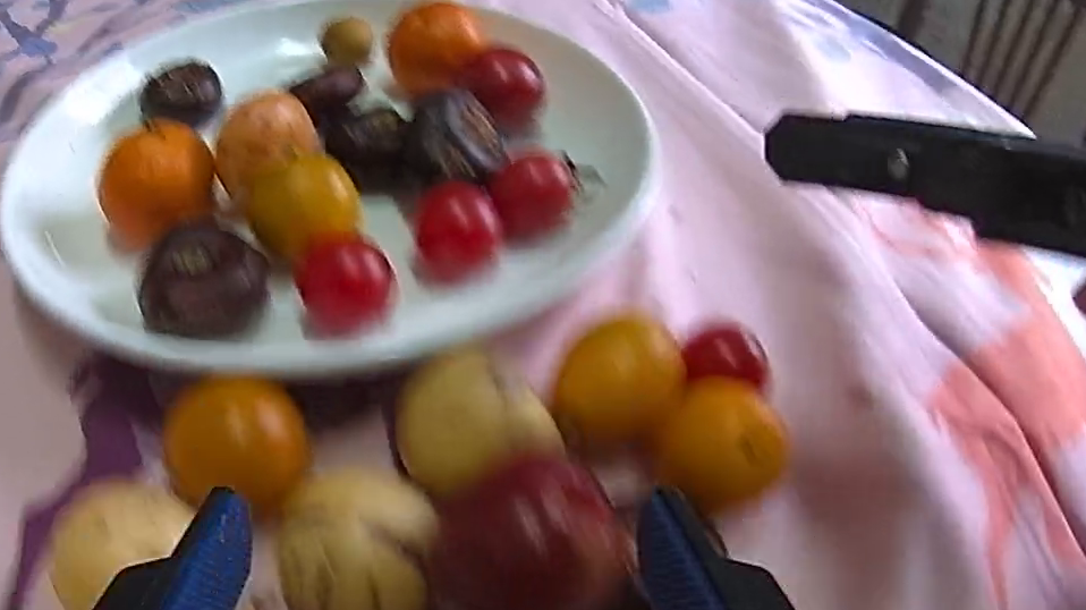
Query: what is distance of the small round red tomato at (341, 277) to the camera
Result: About 19.9 centimeters
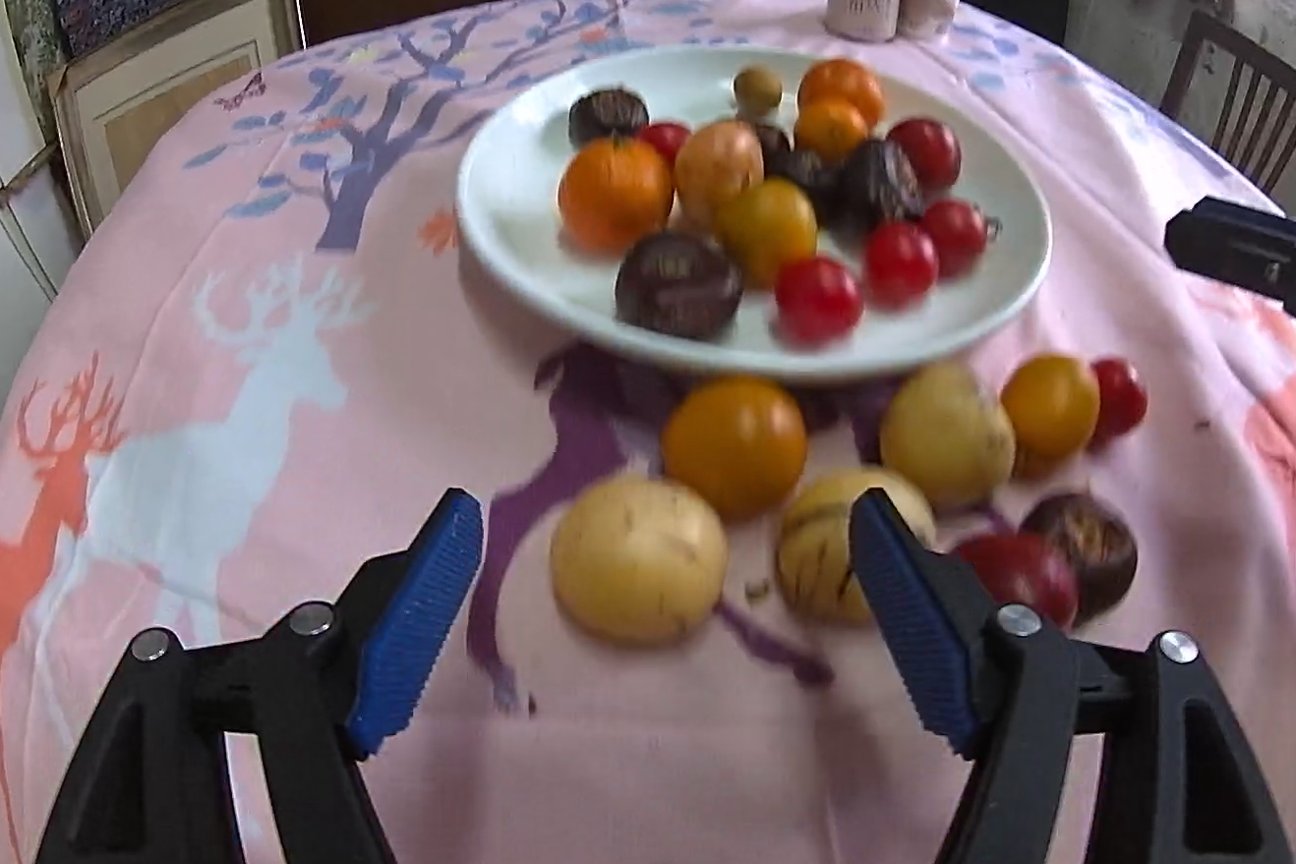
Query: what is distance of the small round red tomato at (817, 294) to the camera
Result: About 18.7 centimeters
